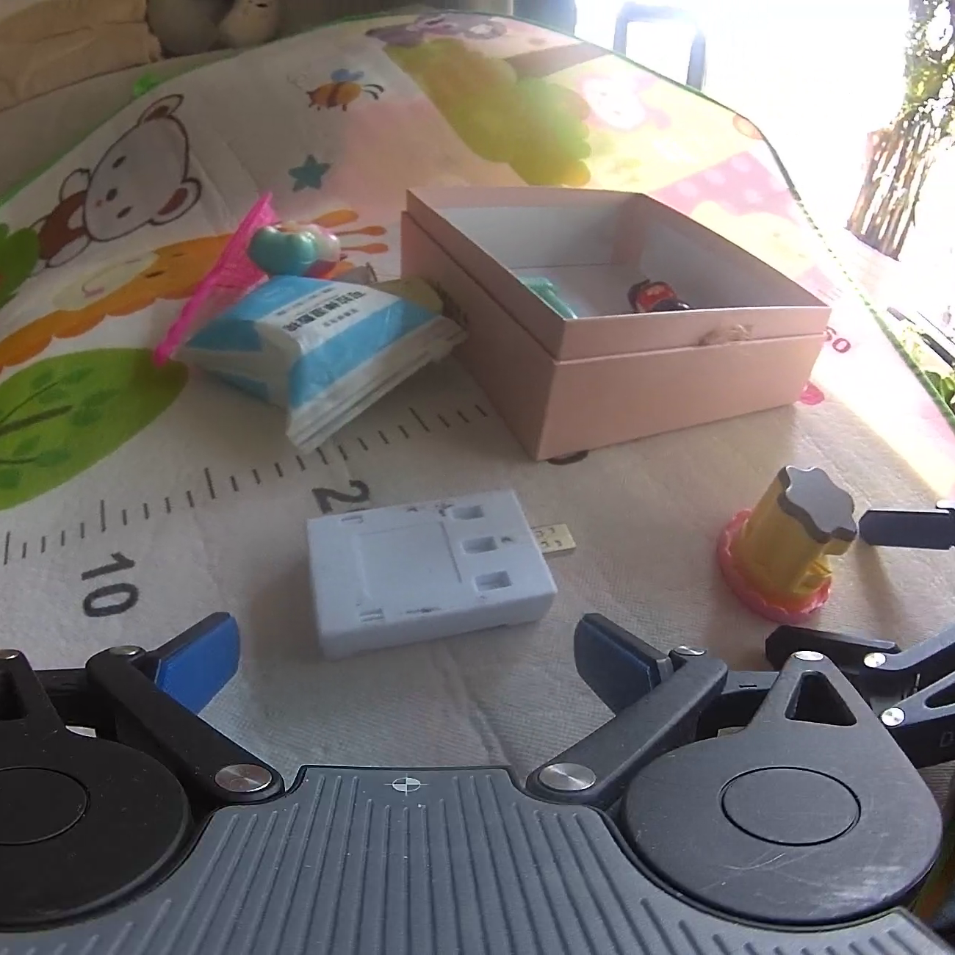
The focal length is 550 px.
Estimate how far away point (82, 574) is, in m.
0.19
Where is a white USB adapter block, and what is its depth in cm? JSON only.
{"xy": [429, 574], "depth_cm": 17.4}
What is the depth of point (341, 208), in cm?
49.7
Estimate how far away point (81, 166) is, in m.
0.56
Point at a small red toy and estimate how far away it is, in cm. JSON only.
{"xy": [653, 294], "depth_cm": 31.4}
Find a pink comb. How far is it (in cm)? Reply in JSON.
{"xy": [220, 291], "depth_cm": 30.6}
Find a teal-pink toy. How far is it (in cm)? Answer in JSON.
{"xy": [293, 247], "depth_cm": 27.8}
